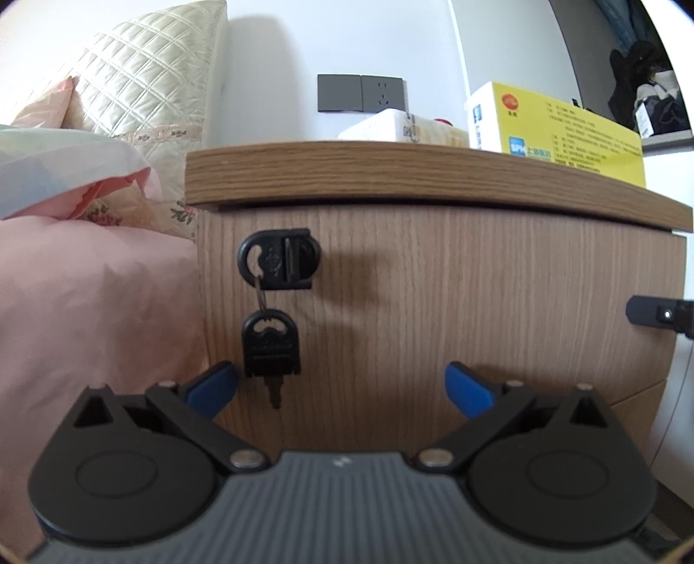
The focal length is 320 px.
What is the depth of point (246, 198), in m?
0.132
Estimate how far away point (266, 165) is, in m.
0.129
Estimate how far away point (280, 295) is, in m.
0.148
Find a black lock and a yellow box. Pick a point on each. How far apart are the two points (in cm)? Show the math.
Black lock: pixel (290, 255), depth ~ 12.6 cm
Yellow box: pixel (509, 120), depth ~ 15.3 cm
Gap in the image plane ~ 14.7 cm
Depth gap = 15.3 - 12.6 = 2.7 cm
Total distance = sqrt(gap in the image plane**2 + depth gap**2) = sqrt(14.7**2 + 2.7**2) = 14.9 cm
